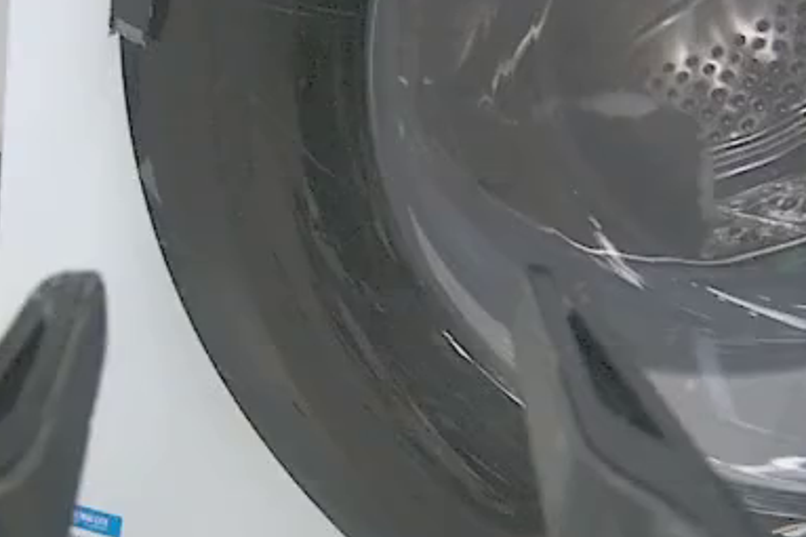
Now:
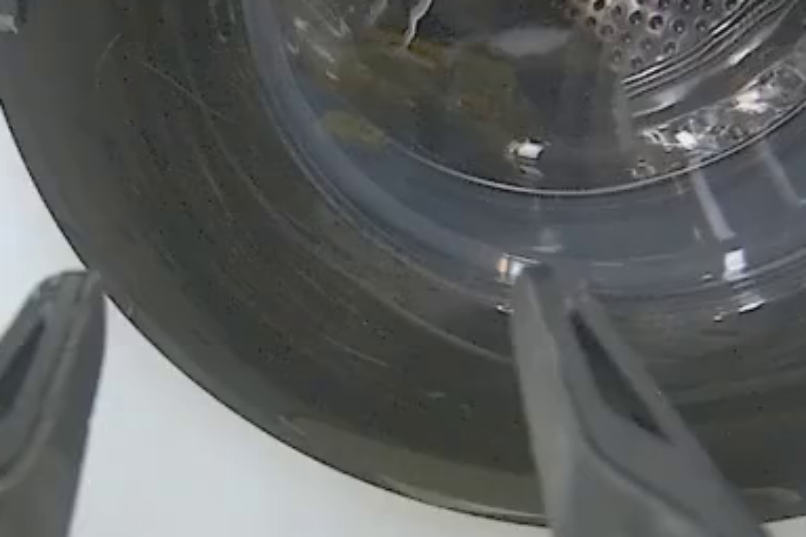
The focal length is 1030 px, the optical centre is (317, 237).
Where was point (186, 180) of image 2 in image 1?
[294, 207]
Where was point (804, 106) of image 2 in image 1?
out of view
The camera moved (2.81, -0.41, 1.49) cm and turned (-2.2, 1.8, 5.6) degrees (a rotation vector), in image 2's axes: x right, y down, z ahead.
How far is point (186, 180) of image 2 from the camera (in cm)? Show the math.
Match in image 1: (294, 207)
Lens distortion: small
Without the rotation = (294, 207) rotated by (2.2, -1.8, -5.6) degrees = (257, 171)
Shift in x = 257 - 186 = 71 px
Pixels from centre = 257 - 317 = -60 px
Depth = (focal length * move right - pixels from centre * move ahead) / shift = (1030 * 2.81 - (-60) * 1.49) / 71 = (2894.3 - (-89.4)) / 71 = 2983.7 / 71 = 42.0 cm
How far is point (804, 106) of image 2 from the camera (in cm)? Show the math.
Match in image 1: out of view, so can't triangulate
Depth by eye ≈ 44.1 cm
